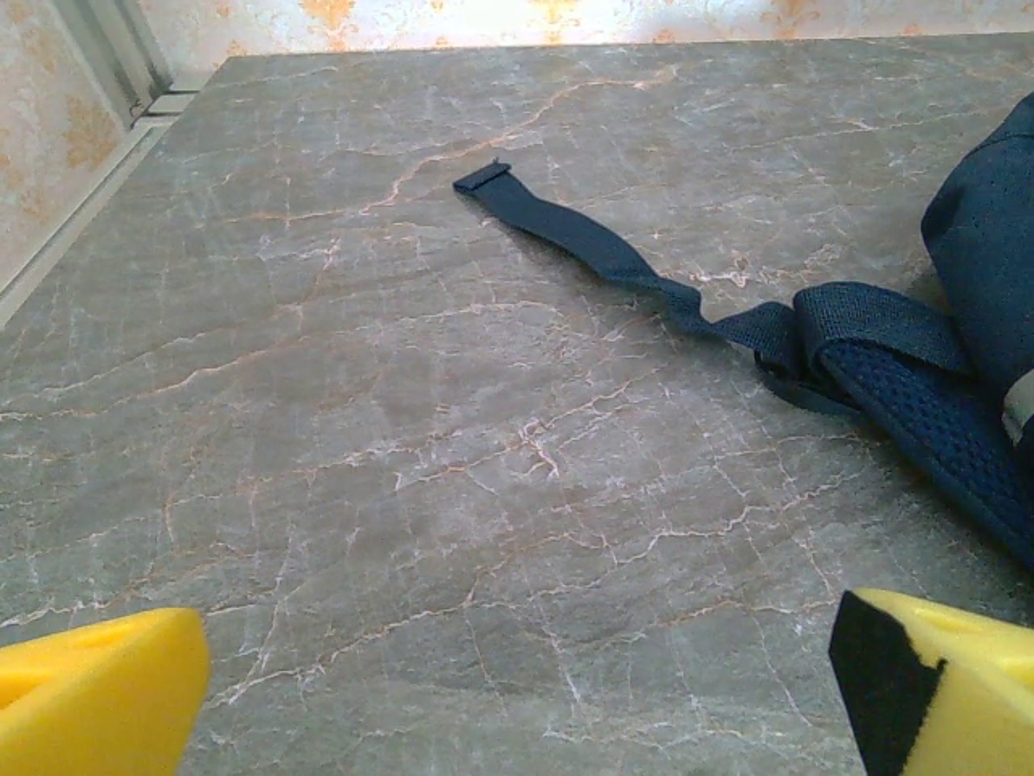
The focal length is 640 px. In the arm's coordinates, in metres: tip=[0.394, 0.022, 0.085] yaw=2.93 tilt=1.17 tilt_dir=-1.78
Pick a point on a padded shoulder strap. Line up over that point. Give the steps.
Padded shoulder strap: at (921, 404)
Spot straight below the gripper: (530, 742)
Offset right in the image ≈ 0.109 m
Offset up in the image ≈ 0.075 m
Image right, in the arm's axes = (cos(yaw), sin(yaw)) = (cos(2.93), sin(2.93)) = (-0.978, 0.210)
Image up, in the arm's axes = (-sin(yaw), cos(yaw)) = (-0.210, -0.978)
Move = offset right × image right + offset up × image up = 0.109 × (-0.978, 0.210) + 0.075 × (-0.210, -0.978) = (-0.122, -0.050) m
Goal = tip + move = (0.394, 0.022) + (-0.122, -0.050) = (0.272, -0.028) m
Distance to move = √((-0.122)² + (-0.050)²) = 0.132 m
Lined up already (within 0.02 m)? 0.132 ≥ 0.02, so no
